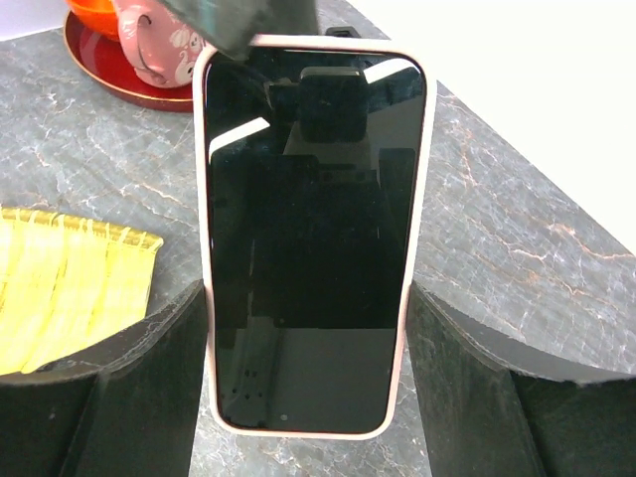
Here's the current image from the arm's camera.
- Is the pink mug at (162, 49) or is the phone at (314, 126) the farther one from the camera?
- The pink mug.
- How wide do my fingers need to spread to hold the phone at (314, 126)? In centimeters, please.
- 7.4 centimeters.
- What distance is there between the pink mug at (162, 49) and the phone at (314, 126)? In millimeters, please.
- 397 millimeters.
